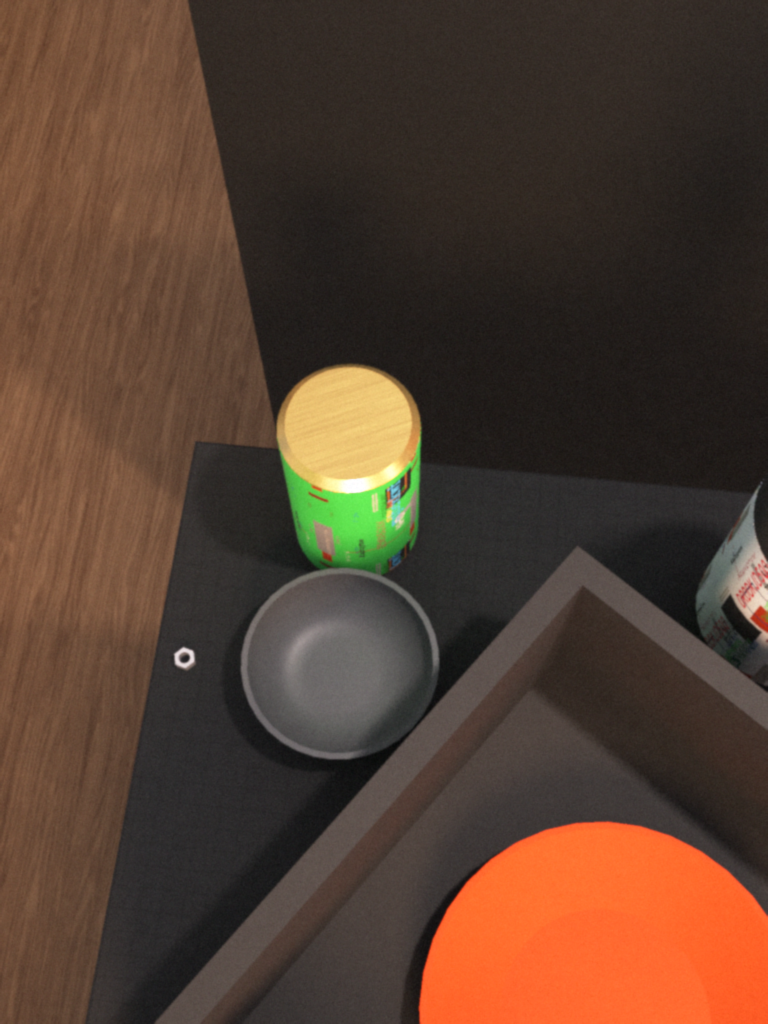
the nut at (x=183, y=653) z distance from camera:
65.1 centimeters.
further back: the can at (x=352, y=467) or the bowl at (x=340, y=663):
The bowl.
nearer item, pixel (x=394, y=29) vs pixel (x=455, y=445):
Pixel (x=394, y=29).
